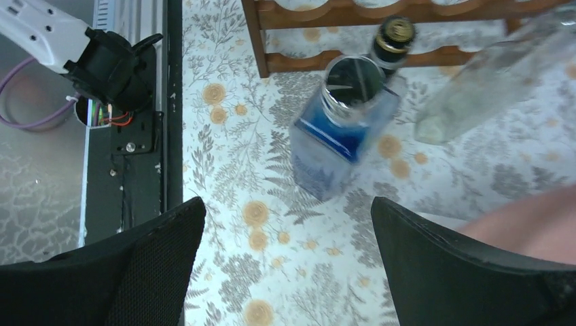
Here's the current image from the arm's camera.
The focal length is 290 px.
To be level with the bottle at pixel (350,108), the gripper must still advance 4.6 cm.
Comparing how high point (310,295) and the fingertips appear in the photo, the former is lower.
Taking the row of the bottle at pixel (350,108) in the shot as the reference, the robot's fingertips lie below it.
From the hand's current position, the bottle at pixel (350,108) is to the right.
